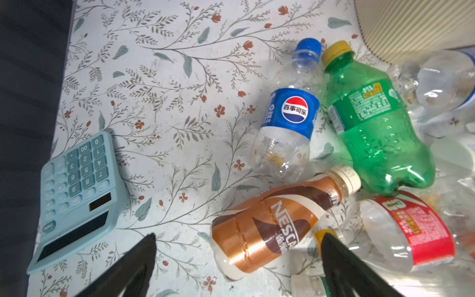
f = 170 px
How far must the end effector travel sideways and vertically to aim directly at the green bottle at 393,161 (millimeters)? No need to be exact. right 143 mm and up 10 mm
tool tip to the calculator, distance please
Answer in millimeters. No need to be exact. approx. 248 mm
Find the left/right offset of the blue-labelled bottle at 281,146 relative to the tips of the gripper. Answer in millimeters. No need to be exact. right 43 mm
Measured only along the gripper's pointing direction, how far away from the fingertips is the green bottle at 393,161 (millimeters)? No need to be exact. approx. 67 mm
depth of the blue-labelled bottle at 281,146
Answer in millimeters. No need to be exact. approx. 159 mm
